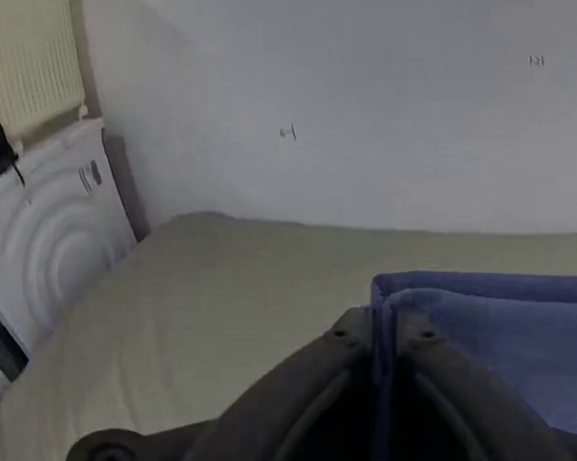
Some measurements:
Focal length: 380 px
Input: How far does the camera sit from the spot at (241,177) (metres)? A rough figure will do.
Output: 1.13 metres
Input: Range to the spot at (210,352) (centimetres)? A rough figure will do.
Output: 75 centimetres
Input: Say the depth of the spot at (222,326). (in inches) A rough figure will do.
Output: 32 inches
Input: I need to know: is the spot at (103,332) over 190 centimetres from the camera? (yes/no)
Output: No
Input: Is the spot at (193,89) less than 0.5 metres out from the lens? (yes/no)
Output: No
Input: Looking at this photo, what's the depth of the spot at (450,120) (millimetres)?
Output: 818 millimetres
